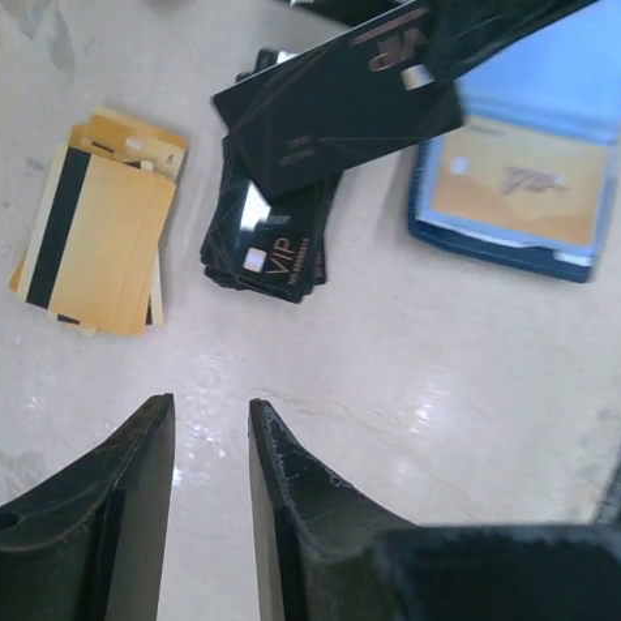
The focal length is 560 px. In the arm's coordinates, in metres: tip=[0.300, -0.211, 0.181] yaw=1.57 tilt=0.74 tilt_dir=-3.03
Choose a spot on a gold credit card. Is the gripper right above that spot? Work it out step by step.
Gold credit card: at (521, 175)
Spot straight below the gripper: (252, 327)
Offset right in the picture: about 0.138 m
Offset up in the picture: about 0.083 m
Picture right, in the arm's axes = (cos(yaw), sin(yaw)) = (cos(1.57), sin(1.57)) = (0.001, 1.000)
Picture up, in the arm's axes = (-sin(yaw), cos(yaw)) = (-1.000, 0.001)
Move = offset right * picture right + offset up * picture up = 0.138 * (0.001, 1.000) + 0.083 * (-1.000, 0.001) = (-0.083, 0.138) m
Target = tip + move = (0.300, -0.211) + (-0.083, 0.138) = (0.217, -0.073) m
Distance to move = sqrt((-0.083)^2 + 0.138^2) = 0.161 m
Lined up (within 0.02 m)? 0.161 >= 0.02, so no
